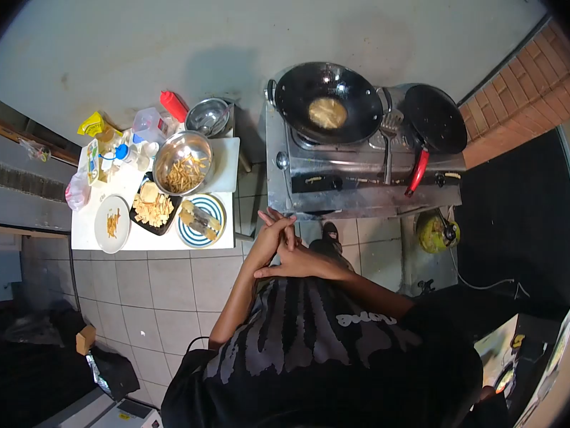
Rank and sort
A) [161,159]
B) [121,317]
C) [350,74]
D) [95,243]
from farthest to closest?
[121,317]
[95,243]
[161,159]
[350,74]

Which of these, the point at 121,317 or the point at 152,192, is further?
the point at 121,317

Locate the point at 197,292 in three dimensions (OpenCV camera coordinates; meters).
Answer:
(-0.648, 0.581, 1.462)

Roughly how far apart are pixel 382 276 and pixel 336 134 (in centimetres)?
120.0

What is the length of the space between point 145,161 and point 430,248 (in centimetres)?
169.3

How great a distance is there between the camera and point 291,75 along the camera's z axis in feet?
1.883

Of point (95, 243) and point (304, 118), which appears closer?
point (304, 118)

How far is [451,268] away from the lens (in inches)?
52.36

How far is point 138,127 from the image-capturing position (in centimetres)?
80.1

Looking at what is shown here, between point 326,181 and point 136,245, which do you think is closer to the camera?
point 326,181

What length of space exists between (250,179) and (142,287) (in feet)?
4.184

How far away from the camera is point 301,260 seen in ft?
1.371

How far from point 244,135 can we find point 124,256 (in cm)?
140.9

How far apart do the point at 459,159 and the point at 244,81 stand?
884 mm

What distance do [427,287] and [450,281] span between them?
0.279 metres

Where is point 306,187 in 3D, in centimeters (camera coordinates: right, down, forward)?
(6.8, -8.4, 67.9)

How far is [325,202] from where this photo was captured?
747 millimetres

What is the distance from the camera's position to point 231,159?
705 mm

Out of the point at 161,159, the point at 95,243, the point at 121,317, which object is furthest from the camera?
the point at 121,317

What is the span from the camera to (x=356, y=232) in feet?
4.913

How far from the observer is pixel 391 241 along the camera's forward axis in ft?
4.921

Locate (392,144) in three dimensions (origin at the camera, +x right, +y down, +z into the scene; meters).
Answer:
(0.358, -0.235, 0.645)

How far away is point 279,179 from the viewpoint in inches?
29.87
